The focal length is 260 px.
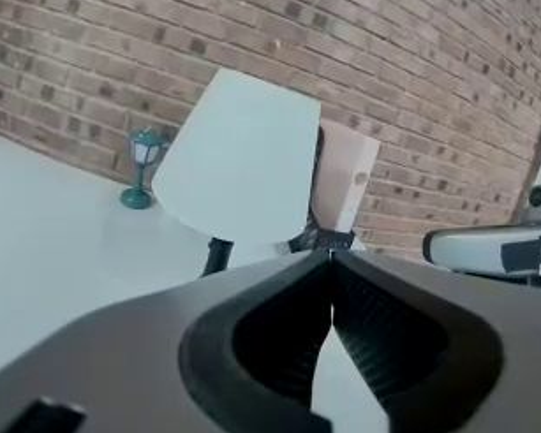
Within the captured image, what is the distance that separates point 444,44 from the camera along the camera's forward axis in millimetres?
593

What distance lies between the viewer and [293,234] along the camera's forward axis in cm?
32.7

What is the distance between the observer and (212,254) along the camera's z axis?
1.372ft

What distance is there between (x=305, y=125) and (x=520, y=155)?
46.13 inches

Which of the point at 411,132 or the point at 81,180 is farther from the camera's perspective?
the point at 411,132

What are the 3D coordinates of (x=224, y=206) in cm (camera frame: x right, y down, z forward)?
(-4.8, -0.9, 28.7)

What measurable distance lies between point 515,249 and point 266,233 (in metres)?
0.230

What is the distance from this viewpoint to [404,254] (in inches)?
37.43

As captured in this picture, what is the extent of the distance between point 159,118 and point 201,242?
320 millimetres

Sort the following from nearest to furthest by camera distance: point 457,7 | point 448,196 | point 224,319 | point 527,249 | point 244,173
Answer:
point 224,319 → point 527,249 → point 244,173 → point 457,7 → point 448,196

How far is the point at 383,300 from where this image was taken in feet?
0.261

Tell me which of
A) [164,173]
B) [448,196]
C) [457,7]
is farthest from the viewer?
[448,196]

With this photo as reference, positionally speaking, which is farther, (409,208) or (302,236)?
(409,208)

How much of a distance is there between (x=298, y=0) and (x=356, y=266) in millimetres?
693

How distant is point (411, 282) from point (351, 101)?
69.2 centimetres

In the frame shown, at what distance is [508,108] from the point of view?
0.724m

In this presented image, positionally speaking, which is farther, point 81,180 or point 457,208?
point 457,208

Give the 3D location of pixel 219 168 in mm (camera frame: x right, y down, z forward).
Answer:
(-54, -49, 281)

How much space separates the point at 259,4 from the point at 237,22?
75 millimetres

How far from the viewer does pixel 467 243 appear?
0.160m

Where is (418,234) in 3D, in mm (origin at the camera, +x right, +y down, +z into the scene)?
(535, 96, 920)

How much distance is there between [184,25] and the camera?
0.531 metres

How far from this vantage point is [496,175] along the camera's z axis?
0.860 m
